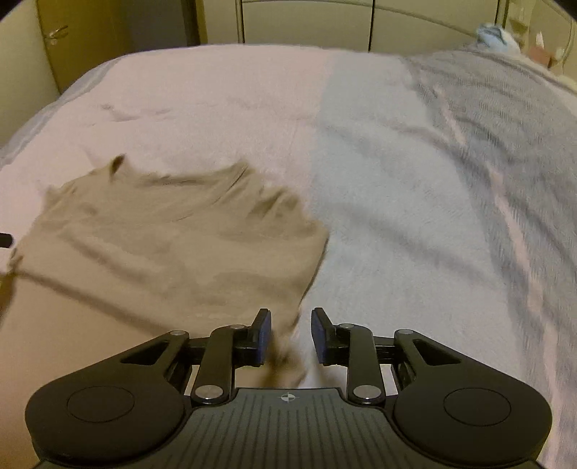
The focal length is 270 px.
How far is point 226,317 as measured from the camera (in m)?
0.18

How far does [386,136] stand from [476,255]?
0.678 feet

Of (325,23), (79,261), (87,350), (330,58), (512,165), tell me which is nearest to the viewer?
(87,350)

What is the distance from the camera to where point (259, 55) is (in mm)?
611

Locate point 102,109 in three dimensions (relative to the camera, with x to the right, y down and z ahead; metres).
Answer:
(-0.457, -0.340, 0.464)

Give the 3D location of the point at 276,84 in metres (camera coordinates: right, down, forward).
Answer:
(-0.029, -0.327, 0.456)

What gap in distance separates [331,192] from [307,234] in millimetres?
63

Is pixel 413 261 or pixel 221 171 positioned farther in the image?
pixel 221 171

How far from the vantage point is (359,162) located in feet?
0.98

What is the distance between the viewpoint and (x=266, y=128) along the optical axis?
1.134ft

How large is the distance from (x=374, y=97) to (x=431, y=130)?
5.35 inches

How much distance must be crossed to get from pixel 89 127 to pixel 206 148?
369 mm

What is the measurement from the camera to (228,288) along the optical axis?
0.20 m

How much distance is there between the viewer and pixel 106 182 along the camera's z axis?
0.29 m

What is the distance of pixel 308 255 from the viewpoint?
21.8cm

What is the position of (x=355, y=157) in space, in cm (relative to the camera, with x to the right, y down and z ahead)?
(7.8, -11.2, 30.4)

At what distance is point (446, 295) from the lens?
0.639 feet

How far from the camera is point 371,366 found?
69mm

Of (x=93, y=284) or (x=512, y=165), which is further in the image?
(x=512, y=165)

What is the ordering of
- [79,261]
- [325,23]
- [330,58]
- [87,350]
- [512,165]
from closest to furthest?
[87,350] < [79,261] < [512,165] < [330,58] < [325,23]

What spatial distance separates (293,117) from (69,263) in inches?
13.94

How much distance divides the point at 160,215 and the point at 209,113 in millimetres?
233
